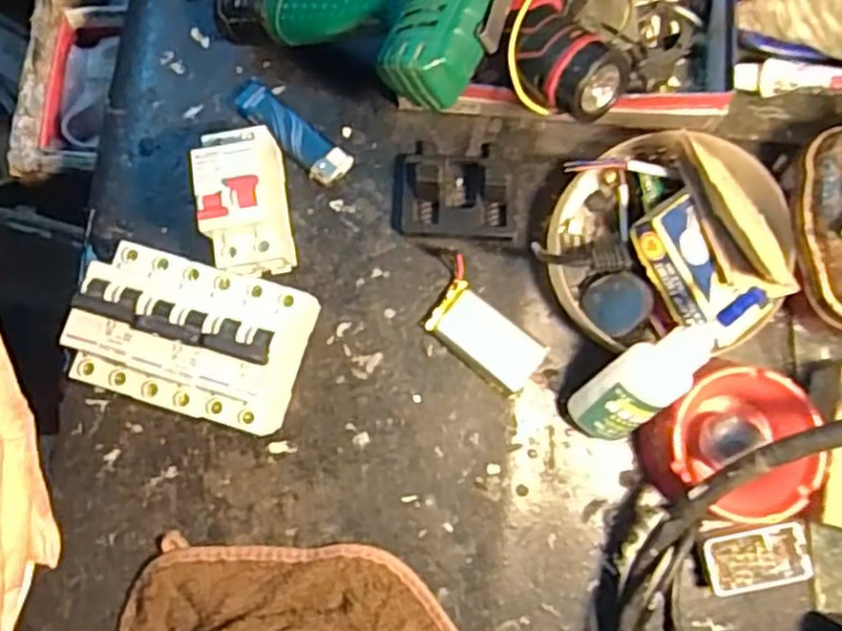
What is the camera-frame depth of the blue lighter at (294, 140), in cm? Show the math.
Edges: (238, 92), (343, 177)
True size parallel to the image plane ≈ 8.3 cm
Size in the image = √((343 − 238)² + (177 − 92)²) = 135 px
Focal length ≈ 760 px
Distance = focal length × true size ÷ size in the image = 760 × 8.3 ÷ 135 = 46.7 cm
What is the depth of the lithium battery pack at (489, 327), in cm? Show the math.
Edges: (443, 292), (539, 369)
True size parallel to the image plane ≈ 7.1 cm
Size in the image = √((539 − 443)² + (369 − 292)²) = 123 px
Distance = focal length × true size ÷ size in the image = 760 × 7.1 ÷ 123 = 43.9 cm
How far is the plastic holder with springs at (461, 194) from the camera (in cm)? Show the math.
Edges: (393, 194), (512, 194)
True size parallel to the image plane ≈ 7.0 cm
Size in the image = 512 − 393 = 119 px
Distance = focal length × true size ÷ size in the image = 760 × 7.0 ÷ 119 = 44.7 cm
